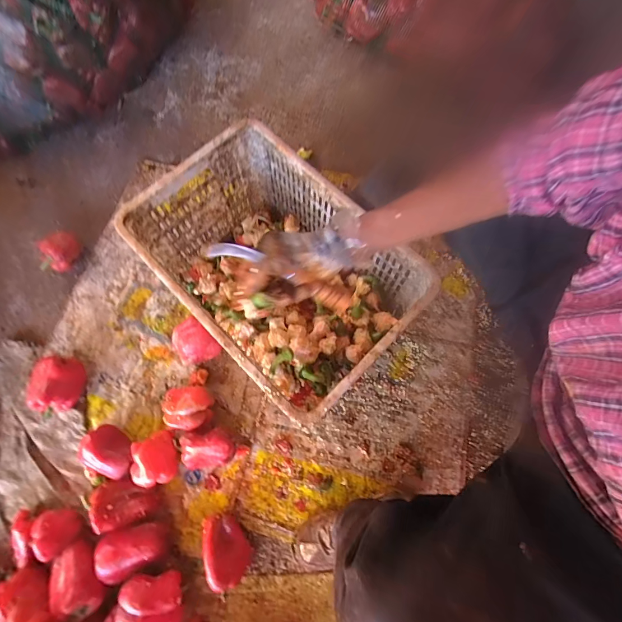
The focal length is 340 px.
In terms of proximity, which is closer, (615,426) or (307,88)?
(615,426)

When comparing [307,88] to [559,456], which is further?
[307,88]

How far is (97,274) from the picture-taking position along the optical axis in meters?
0.918

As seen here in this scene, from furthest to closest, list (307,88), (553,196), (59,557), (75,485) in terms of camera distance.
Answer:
(307,88)
(75,485)
(59,557)
(553,196)

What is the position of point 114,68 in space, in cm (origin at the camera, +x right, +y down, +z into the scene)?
(-58.2, -71.8, 102.0)

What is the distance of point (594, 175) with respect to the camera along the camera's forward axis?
0.270 m

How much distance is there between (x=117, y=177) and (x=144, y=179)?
0.095 meters

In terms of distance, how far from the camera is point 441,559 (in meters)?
0.302

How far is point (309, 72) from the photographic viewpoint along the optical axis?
1161 millimetres

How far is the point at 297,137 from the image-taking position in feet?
3.446

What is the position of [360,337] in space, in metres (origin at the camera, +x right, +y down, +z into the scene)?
(0.104, 0.056, 0.731)

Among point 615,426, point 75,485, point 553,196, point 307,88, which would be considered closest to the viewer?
point 615,426

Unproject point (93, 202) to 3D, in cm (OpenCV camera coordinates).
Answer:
(-64.3, -32.2, 101.9)

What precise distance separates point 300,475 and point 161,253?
1.922 ft

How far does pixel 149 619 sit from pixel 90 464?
12.00 inches

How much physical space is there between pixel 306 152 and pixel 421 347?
0.639 m

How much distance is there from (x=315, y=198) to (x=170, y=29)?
0.972m

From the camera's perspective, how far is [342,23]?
3.850 ft

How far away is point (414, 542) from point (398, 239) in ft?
0.998

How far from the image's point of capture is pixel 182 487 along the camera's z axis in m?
0.767

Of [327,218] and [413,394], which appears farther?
[413,394]

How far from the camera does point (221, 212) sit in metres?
0.838

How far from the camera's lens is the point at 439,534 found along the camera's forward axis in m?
0.323
